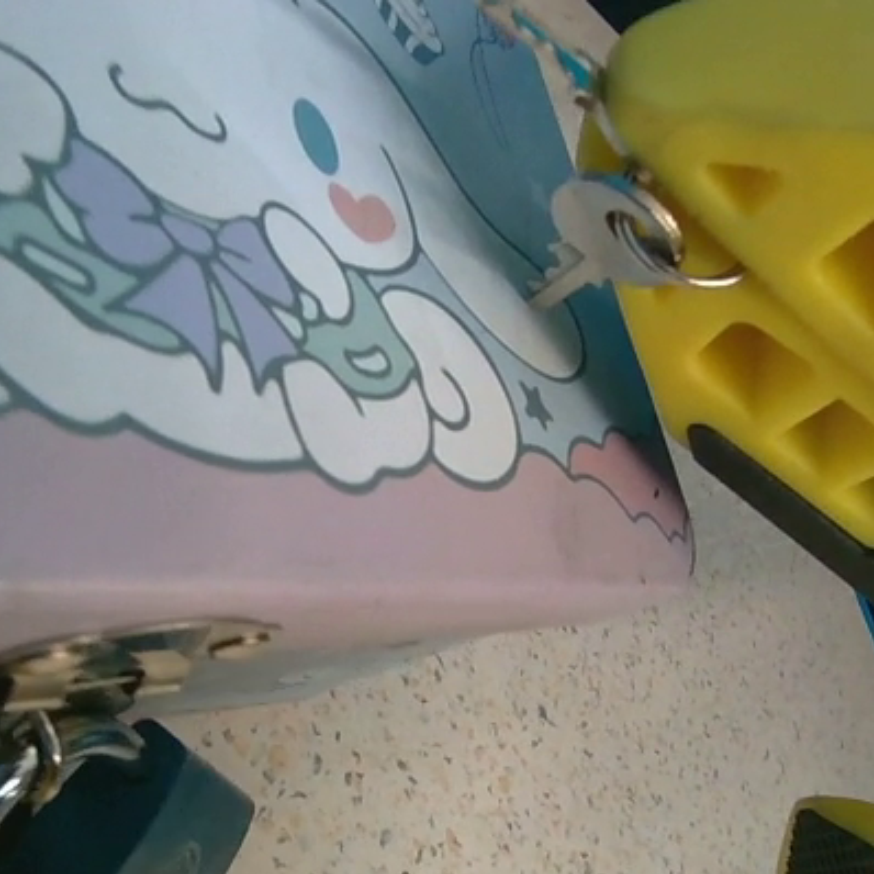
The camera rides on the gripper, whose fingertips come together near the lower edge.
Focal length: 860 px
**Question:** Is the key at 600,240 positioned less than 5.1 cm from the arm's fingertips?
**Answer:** no

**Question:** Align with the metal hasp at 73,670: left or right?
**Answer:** left

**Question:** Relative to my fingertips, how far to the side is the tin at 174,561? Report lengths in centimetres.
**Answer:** left: 1.3 cm

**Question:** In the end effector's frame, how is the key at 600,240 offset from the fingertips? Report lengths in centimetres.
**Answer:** right: 1.9 cm, up: 6.0 cm, forward: 2.1 cm

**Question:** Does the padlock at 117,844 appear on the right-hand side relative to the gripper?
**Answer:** no

